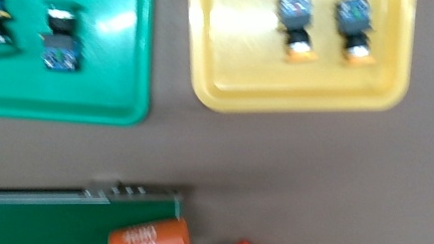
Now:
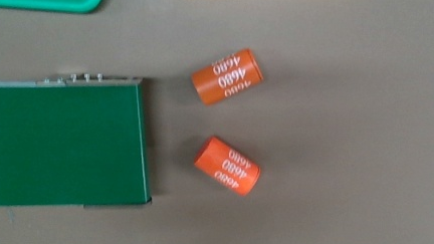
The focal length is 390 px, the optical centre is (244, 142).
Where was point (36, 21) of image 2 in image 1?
[78, 132]
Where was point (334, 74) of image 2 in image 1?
[361, 183]
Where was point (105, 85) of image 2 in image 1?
[147, 201]
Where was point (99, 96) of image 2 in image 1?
[141, 211]
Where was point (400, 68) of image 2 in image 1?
[423, 177]
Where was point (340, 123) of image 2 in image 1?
[366, 227]
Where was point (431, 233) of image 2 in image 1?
out of view
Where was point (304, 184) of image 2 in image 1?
out of view
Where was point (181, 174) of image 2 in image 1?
out of view
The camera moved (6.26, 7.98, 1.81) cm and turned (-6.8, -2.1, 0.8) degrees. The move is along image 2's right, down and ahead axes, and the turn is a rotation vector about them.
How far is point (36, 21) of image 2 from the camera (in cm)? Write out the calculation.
Same point in image 1: (78, 132)
Lens distortion: small
Without the rotation = (78, 132) rotated by (6.8, 2.1, -0.8) degrees = (93, 88)
Shift in y = 88 - 21 = 67 px
Pixels from centre = 88 - 142 = -54 px
Depth = (focal length * move down - pixels from centre * move ahead) / shift = (390 * 7.98 - (-54) * 1.81) / 67 = (3112.2 - (-97.74)) / 67 = 3209.94 / 67 = 47.9 cm
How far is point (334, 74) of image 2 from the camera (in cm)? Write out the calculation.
Same point in image 1: (361, 183)
Lens distortion: small
Without the rotation = (361, 183) rotated by (6.8, 2.1, -0.8) degrees = (376, 135)
Shift in y = 135 - 74 = 61 px
Pixels from centre = 135 - 142 = -7 px
Depth = (focal length * move down - pixels from centre * move ahead) / shift = (390 * 7.98 - (-7) * 1.81) / 61 = (3112.2 - (-12.67)) / 61 = 3124.87 / 61 = 51.2 cm
